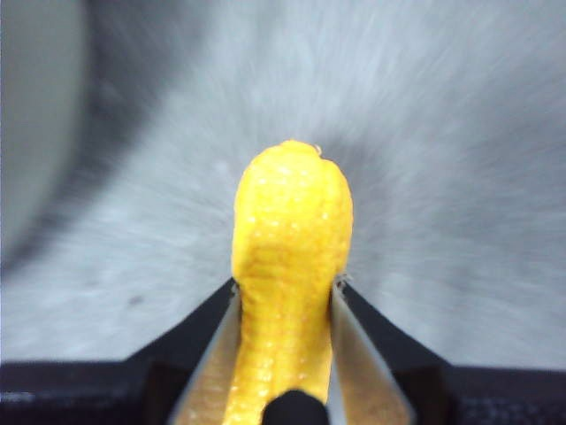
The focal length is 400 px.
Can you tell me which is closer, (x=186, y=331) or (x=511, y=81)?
(x=186, y=331)

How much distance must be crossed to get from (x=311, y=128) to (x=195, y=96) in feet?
0.197

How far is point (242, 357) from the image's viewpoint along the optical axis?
123 mm

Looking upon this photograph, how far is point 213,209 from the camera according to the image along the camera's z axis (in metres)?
0.194

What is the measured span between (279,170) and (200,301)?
9.6 cm

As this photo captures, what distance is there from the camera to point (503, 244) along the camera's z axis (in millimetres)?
184

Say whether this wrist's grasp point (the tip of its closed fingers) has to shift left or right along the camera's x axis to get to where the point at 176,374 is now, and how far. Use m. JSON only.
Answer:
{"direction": "left", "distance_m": 0.022}

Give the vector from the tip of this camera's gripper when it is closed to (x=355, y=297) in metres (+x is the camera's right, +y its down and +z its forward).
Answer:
(0.018, -0.005, -0.008)

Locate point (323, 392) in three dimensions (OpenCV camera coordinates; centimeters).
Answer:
(1.1, 5.8, 12.8)

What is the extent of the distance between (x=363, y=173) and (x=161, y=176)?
0.324 ft

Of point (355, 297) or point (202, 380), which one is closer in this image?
point (202, 380)

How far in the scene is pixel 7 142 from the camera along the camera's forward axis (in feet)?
0.586

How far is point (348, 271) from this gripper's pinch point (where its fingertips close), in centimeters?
6.9

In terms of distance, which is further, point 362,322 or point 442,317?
point 442,317

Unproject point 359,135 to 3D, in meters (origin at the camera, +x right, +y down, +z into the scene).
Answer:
(0.034, -0.036, 0.193)

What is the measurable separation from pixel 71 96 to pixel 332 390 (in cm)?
18.4

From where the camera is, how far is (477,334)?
0.594 feet

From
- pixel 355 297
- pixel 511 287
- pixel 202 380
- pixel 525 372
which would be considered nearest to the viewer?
pixel 525 372

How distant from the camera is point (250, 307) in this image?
0.122 m

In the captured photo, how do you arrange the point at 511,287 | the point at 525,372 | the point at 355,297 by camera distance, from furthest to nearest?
the point at 511,287
the point at 355,297
the point at 525,372

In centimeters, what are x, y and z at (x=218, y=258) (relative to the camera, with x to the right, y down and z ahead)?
(-3.4, 2.3, 19.2)

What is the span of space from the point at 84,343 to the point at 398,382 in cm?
16.8

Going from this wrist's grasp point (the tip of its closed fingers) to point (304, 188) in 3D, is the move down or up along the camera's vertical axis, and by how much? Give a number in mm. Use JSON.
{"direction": "up", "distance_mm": 37}

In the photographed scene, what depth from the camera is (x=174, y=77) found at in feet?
0.659

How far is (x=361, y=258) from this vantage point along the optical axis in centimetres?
18.7

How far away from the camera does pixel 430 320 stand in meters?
0.183

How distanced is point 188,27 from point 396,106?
0.365 feet
